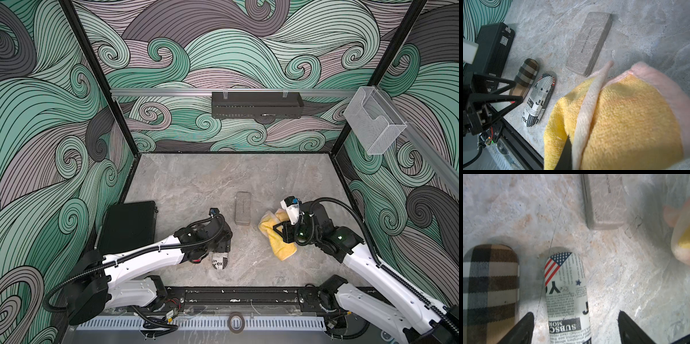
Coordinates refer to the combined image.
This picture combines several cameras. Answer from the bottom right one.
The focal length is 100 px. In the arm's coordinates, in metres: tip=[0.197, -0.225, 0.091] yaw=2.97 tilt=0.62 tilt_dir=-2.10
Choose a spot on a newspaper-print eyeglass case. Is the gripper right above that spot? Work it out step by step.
Newspaper-print eyeglass case: at (565, 290)
Going straight down, the gripper lands at: (566, 298)
Offset right in the picture ≈ -0.001 m
Offset up in the picture ≈ 0.011 m
Picture right, in the arm's axes = (cos(yaw), sin(yaw)) = (cos(2.97), sin(2.97)) = (-0.985, 0.171)
Picture up, in the arm's axes = (-sin(yaw), cos(yaw)) = (-0.171, -0.985)
Move = offset right * picture right + offset up * picture up = -0.001 * (-0.985, 0.171) + 0.011 * (-0.171, -0.985) = (-0.001, -0.011) m
Goal = tip + move = (0.197, -0.225) + (-0.001, -0.011) = (0.196, -0.236) m
Length of the move = sqrt((-0.001)^2 + (-0.011)^2) = 0.011 m
Lined up (within 0.02 m)? 0.011 < 0.02, so yes
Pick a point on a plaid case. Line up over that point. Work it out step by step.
Plaid case: at (488, 290)
Going straight down, the gripper lands at: (566, 298)
Offset right in the picture ≈ -0.093 m
Offset up in the picture ≈ 0.016 m
Picture right, in the arm's axes = (cos(yaw), sin(yaw)) = (cos(2.97), sin(2.97)) = (-0.985, 0.171)
Picture up, in the arm's axes = (-sin(yaw), cos(yaw)) = (-0.171, -0.985)
Move = offset right * picture right + offset up * picture up = -0.093 * (-0.985, 0.171) + 0.016 * (-0.171, -0.985) = (0.089, -0.032) m
Goal = tip + move = (0.197, -0.225) + (0.089, -0.032) = (0.286, -0.257) m
Length of the move = sqrt(0.089^2 + (-0.032)^2) = 0.095 m
Lined up to begin with (within 0.02 m)? 0.095 >= 0.02, so no
